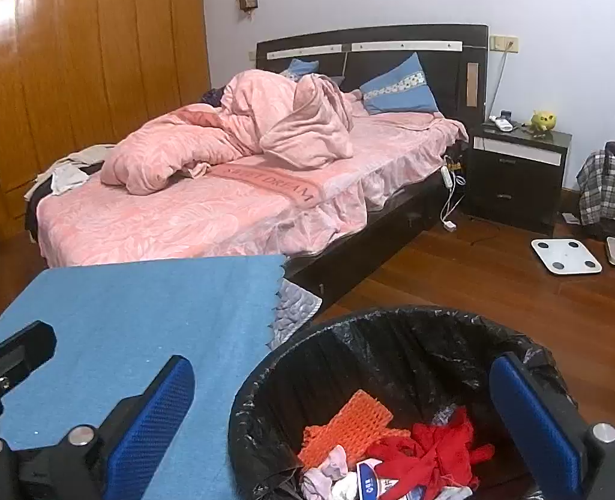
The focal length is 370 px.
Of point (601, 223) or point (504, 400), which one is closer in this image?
point (504, 400)

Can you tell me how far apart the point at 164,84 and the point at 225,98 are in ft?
6.998

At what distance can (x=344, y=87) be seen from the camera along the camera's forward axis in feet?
7.819

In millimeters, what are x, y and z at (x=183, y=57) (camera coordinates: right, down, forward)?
(-1303, -1936, 3242)

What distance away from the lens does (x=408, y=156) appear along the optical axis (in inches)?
58.25

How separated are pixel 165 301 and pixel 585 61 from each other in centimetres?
211.2

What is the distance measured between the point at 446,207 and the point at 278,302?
57.05 inches

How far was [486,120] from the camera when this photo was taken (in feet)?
5.768

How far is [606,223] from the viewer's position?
1.381 m

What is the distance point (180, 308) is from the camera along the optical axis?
54.7 cm

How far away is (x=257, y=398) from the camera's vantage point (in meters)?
0.367

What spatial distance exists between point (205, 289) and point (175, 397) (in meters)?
0.498

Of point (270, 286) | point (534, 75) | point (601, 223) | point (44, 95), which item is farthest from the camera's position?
point (44, 95)

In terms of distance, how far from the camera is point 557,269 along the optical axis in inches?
51.26

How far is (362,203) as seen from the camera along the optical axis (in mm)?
1290

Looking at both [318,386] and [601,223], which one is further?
[601,223]

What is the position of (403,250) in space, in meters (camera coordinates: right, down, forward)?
(0.423, 0.003, 1.594)

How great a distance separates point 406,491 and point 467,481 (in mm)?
72

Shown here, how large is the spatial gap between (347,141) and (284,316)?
34.82 inches

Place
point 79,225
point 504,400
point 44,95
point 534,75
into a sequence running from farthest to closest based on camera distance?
point 44,95 > point 534,75 > point 79,225 > point 504,400

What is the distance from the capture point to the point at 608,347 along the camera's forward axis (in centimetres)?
90.7

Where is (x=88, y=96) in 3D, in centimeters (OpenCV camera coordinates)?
(-199.2, -135.0, 267.2)

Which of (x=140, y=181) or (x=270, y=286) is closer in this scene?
(x=270, y=286)
